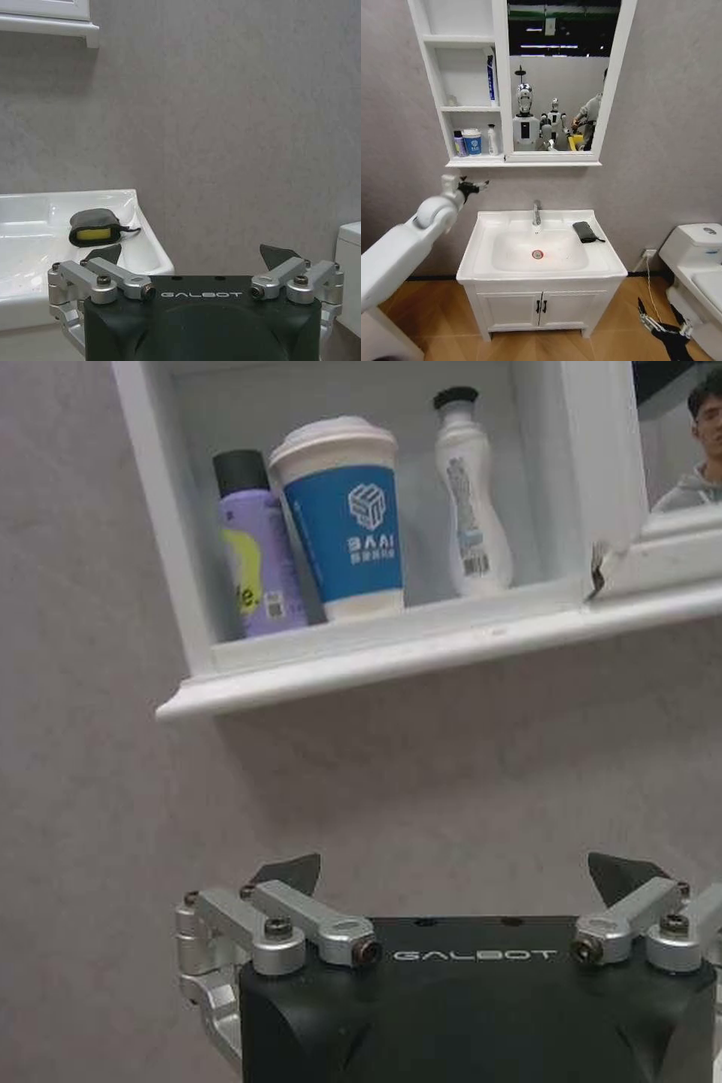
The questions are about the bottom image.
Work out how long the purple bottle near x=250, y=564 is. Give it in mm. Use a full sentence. In real life, the purple bottle near x=250, y=564 is about 119 mm long.
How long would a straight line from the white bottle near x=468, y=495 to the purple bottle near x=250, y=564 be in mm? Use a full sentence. The distance of the white bottle near x=468, y=495 from the purple bottle near x=250, y=564 is about 163 mm.
